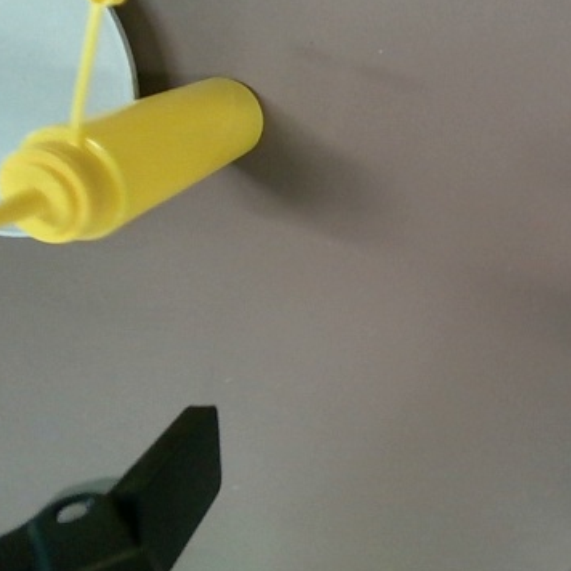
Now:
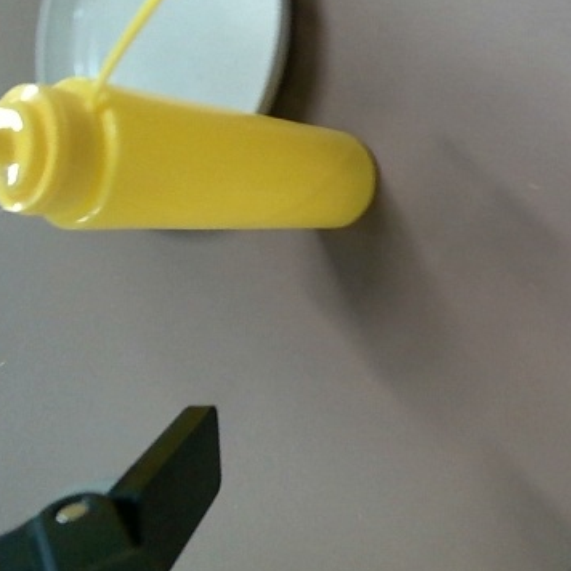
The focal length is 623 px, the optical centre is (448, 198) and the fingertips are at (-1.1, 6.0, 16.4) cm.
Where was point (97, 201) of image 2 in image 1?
[119, 209]
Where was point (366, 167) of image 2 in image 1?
[250, 96]
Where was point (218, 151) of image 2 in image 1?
[164, 134]
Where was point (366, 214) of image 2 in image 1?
[264, 131]
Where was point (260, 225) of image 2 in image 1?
[202, 176]
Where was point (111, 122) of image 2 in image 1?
[96, 147]
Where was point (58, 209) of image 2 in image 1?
[97, 226]
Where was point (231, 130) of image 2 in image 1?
[160, 114]
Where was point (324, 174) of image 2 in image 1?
[228, 116]
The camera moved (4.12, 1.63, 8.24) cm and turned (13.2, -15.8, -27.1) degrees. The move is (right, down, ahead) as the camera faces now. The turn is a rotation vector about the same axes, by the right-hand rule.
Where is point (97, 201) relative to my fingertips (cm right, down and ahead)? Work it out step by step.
Same point in image 1: (119, 209)
Lens distortion: small
With the camera's turn undone = (119, 209) rotated by (-13.2, 15.8, 27.1) degrees = (305, 241)
Disparity in x = 305 - 97 = 208 px
Pixels from centre = 305 - 448 = -143 px
Depth = (focal length * move right - pixels from centre * move ahead) / disparity = (623 * 4.12 - (-143) * 8.24) / 208 = (2566.76 - (-1178.32)) / 208 = 3745.08 / 208 = 18.0 cm
Right of the camera = (x - centre x) * depth / focal length = (97 - 448) * 18.0 / 623 = -10.1 cm
Down from the camera = (y - centre y) * depth / focal length = (201 - 198) * 18.0 / 623 = 0.1 cm
Offset = (right, down, depth) - fingertips = (-10.1, 0.1, 18.0) - (-1.1, 6.0, 16.4) = (-9.0, -5.9, 1.6) cm
If I closed now, would that point be between the fingertips? no
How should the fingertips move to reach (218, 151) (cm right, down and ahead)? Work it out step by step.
Same point in image 1: (164, 134)
Lens distortion: small
With the camera's turn undone = (164, 134) rotated by (-13.2, 15.8, 27.1) degrees = (372, 199)
Disparity in x = 372 - 218 = 154 px
Pixels from centre = 372 - 448 = -76 px
Depth = (focal length * move right - pixels from centre * move ahead) / disparity = (623 * 4.12 - (-76) * 8.24) / 154 = (2566.76 - (-626.24)) / 154 = 3193 / 154 = 20.7 cm
Right of the camera = (x - centre x) * depth / focal length = (218 - 448) * 20.7 / 623 = -7.6 cm
Down from the camera = (y - centre y) * depth / focal length = (151 - 198) * 20.7 / 623 = -1.6 cm
Offset = (right, down, depth) - fingertips = (-7.6, -1.6, 20.7) - (-1.1, 6.0, 16.4) = (-6.5, -7.6, 4.3) cm
If I closed now, would that point be between the fingertips? no
